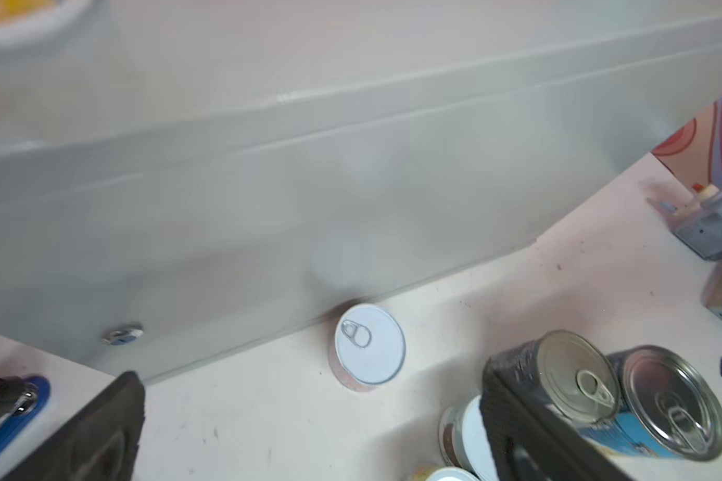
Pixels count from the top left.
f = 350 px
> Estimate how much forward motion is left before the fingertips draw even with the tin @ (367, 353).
19.0 cm
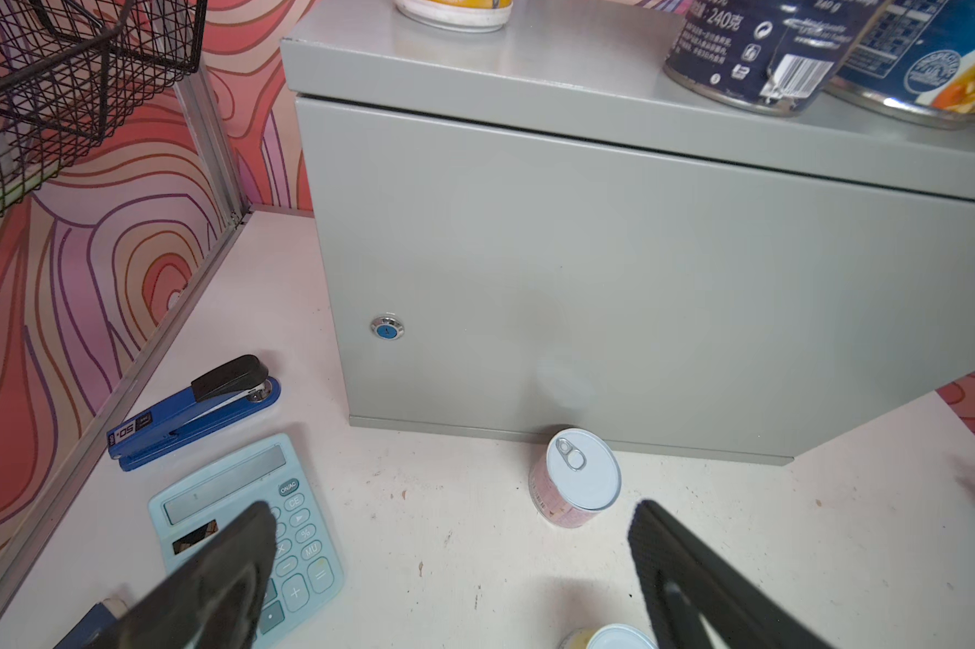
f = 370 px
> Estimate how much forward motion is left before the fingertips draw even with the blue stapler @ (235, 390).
24.8 cm
